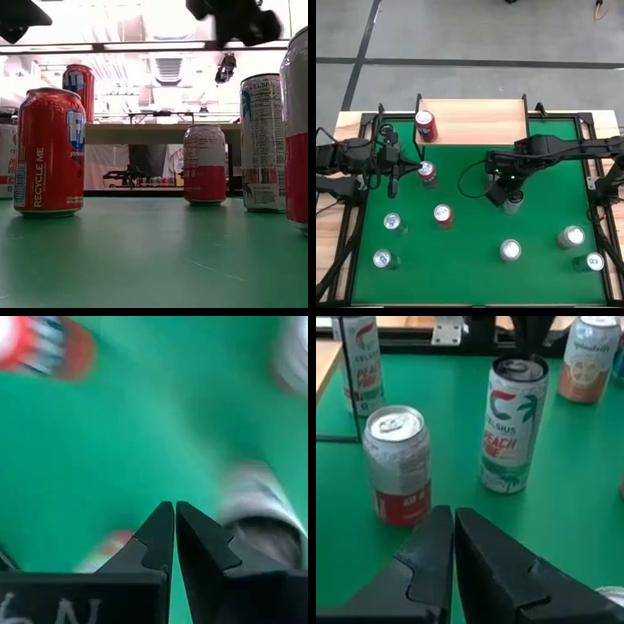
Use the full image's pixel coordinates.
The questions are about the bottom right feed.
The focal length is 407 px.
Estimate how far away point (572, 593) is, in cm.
6.1
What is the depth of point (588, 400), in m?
0.59
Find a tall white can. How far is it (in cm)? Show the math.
Pixel: (515, 423)
Endpoints: (484, 419), (539, 427)
Apparent size = sqrt((539 - 484)^2 + (427 - 419)^2) = 56 px
Real size: about 5.5 cm
Distance from the camera = focal length * real size / apparent size = 407 * 5.5 / 56 = 40.0 cm
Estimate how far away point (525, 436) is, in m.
0.41
